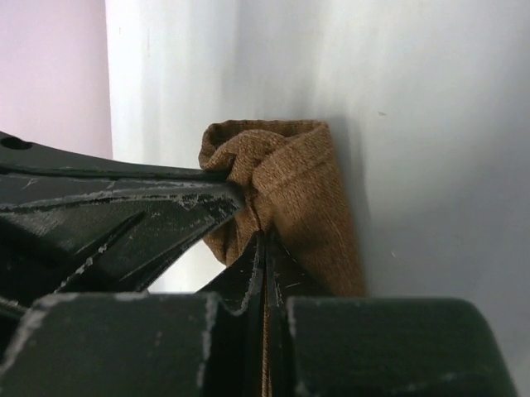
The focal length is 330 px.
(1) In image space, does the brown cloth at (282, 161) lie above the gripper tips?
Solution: yes
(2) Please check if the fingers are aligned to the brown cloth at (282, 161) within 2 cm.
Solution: no
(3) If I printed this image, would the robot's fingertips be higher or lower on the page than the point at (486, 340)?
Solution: higher
